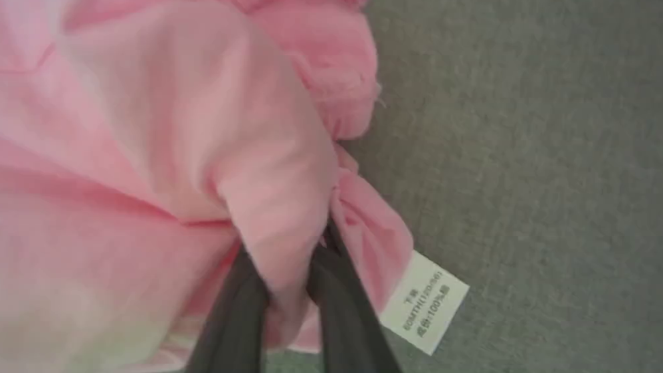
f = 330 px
From where the picture was taken, pixel (460, 28) is about 0.150 metres away.
The distance between the lens and pixel (538, 26) is 0.149 metres.
The camera sees pixel (456, 55) at a depth of 0.148 metres.
The camera's distance to pixel (590, 53) comes out to 0.146 metres.
The depth of pixel (452, 101) is 0.145 metres.
Along the camera's viewing axis, pixel (509, 50) is 0.147 metres out.
